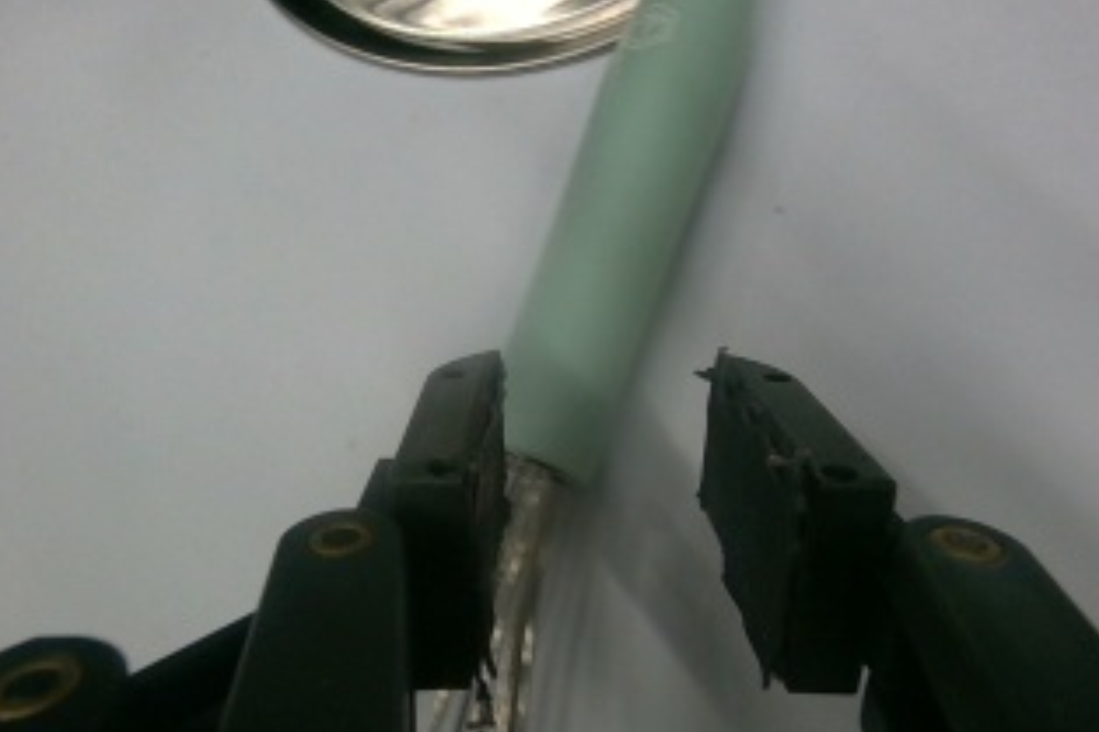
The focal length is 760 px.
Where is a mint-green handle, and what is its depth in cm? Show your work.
Position in the image: (652, 134)
Edge pixels: (568, 186), (682, 229)
Span in the image = sqrt((682 - 568)^2 + (229 - 186)^2) = 122 px
True span ≈ 2.3 cm
Distance from the camera = focal length * true span / span in the image = 760 * 2.3 / 122 = 14.3 cm
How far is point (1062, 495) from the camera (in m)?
0.129
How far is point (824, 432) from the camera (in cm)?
8.2
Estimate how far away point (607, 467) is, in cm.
14.2
